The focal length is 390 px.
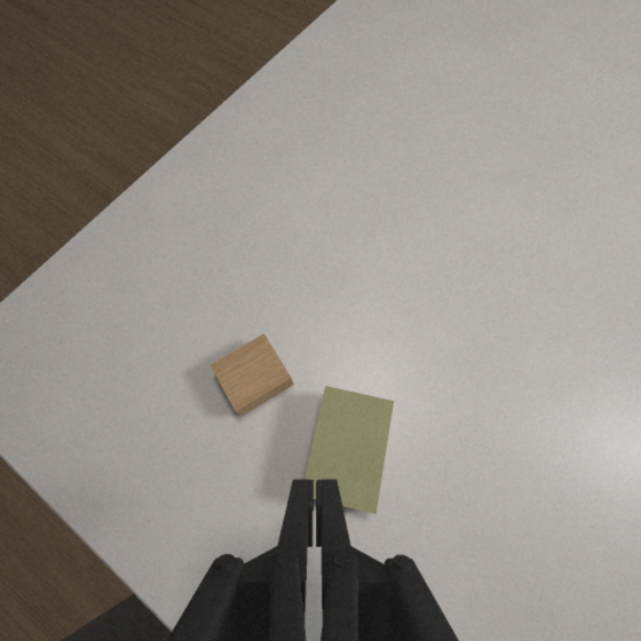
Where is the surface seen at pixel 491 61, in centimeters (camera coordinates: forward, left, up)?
(41.7, -18.3, 27.7)

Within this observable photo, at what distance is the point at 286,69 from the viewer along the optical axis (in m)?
0.418

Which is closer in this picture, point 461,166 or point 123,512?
point 123,512

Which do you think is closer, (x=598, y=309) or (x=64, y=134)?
(x=598, y=309)

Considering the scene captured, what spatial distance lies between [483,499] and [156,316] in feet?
0.921

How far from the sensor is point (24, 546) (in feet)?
3.389

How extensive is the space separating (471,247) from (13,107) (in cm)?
203.9

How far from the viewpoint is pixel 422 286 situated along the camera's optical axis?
325 millimetres

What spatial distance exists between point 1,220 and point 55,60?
2.691 feet

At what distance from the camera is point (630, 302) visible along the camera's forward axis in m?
0.317

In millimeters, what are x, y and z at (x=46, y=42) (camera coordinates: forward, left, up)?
(1730, 1213, 1229)

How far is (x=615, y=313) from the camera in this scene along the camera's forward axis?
314 millimetres

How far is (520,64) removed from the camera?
41.5cm

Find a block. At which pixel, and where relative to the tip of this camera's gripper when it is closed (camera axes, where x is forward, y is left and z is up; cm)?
[351, 445], offset (10.3, -2.2, -1.3)

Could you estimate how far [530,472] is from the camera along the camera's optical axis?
0.896 ft

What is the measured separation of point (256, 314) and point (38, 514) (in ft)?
3.798

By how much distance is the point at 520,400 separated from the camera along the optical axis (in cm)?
29.1

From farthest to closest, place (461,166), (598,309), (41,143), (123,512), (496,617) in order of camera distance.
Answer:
1. (41,143)
2. (461,166)
3. (598,309)
4. (123,512)
5. (496,617)
